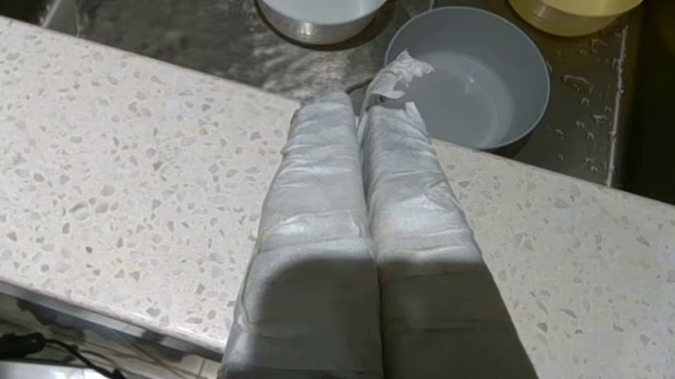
lens-to-pixel (111, 67) distance: 0.240 meters.
farther-by pixel (457, 44) vs pixel (4, 155): 0.280 meters.
pixel (112, 255) vs pixel (92, 21) closest: Pixel (112, 255).
closer to viewer pixel (310, 26) vs pixel (54, 144): Pixel (54, 144).
